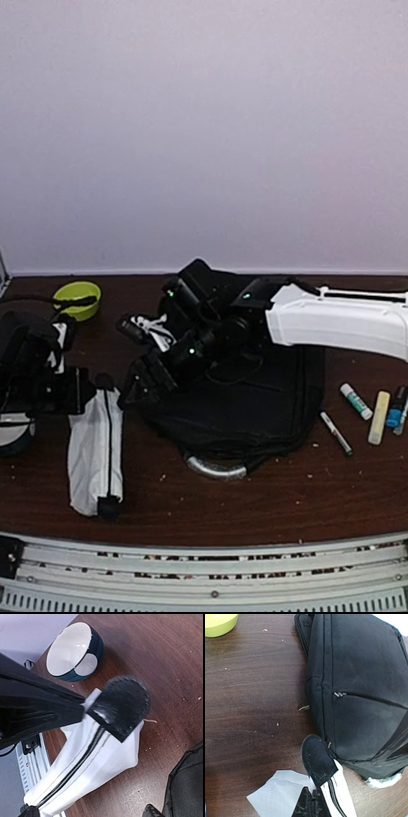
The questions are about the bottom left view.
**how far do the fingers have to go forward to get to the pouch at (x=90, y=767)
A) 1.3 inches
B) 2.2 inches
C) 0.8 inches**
A) 1.3 inches

